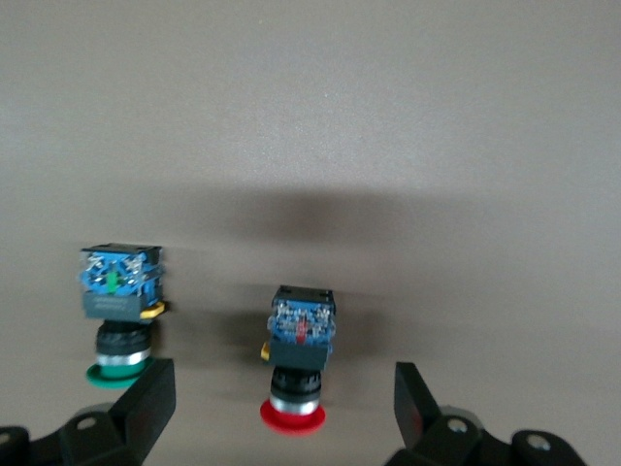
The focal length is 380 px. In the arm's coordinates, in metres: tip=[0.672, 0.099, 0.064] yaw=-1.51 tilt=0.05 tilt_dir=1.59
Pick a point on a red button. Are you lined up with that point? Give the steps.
Red button: pixel (298, 361)
Spot straight below the gripper: (295, 338)
Offset right in the picture ≈ 0.001 m
Offset up in the picture ≈ -0.013 m
Picture right, in the arm's axes = (cos(yaw), sin(yaw)) = (cos(-1.51), sin(-1.51)) = (0.061, -0.998)
Picture up, in the arm's axes = (-sin(yaw), cos(yaw)) = (0.998, 0.061)
Move = offset right × picture right + offset up × picture up = 0.001 × (0.061, -0.998) + (-0.013) × (0.998, 0.061) = (-0.013, -0.002) m
Target = tip + move = (0.672, 0.099) + (-0.013, -0.002) = (0.659, 0.097) m
Distance to move = √((-0.013)² + (-0.002)²) = 0.013 m
Lined up (within 0.02 m)? 0.013 < 0.02, so yes
